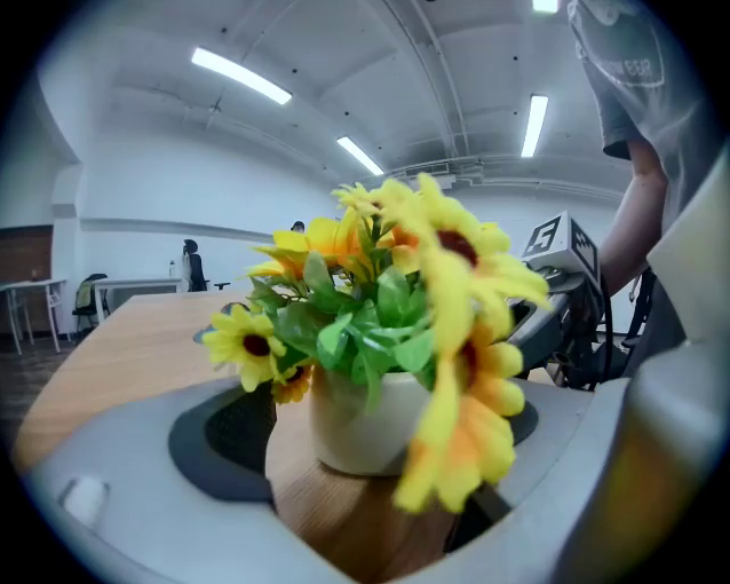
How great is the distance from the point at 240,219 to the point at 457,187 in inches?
174.70

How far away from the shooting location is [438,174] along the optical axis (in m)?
2.853

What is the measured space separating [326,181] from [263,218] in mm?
1849

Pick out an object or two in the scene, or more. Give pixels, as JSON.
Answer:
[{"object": "small white pot", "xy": [363, 423]}]

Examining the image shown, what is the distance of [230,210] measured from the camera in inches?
86.05

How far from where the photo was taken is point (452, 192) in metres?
3.387

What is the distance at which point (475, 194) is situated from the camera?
3118 millimetres

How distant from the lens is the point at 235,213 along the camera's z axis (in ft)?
7.421

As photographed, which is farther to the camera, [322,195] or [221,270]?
[322,195]

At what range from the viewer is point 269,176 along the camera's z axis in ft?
8.371

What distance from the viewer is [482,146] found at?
2336 mm

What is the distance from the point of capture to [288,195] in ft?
9.732

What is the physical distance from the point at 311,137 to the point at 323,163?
590mm

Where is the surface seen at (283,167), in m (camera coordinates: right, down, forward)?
(-1.578, -2.387, 2.702)

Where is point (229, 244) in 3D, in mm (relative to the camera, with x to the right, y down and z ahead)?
(-2207, -764, 2332)

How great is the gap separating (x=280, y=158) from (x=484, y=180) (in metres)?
3.933
